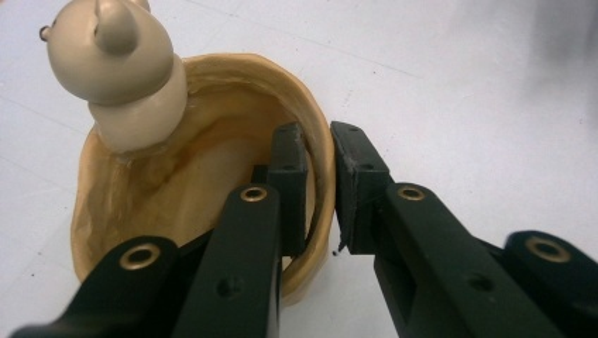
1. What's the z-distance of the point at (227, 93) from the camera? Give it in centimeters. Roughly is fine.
Around 10 centimeters.
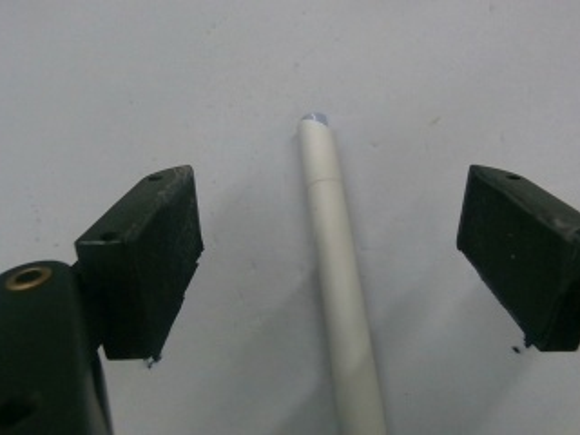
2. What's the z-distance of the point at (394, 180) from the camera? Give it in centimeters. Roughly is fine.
Around 14 centimeters.
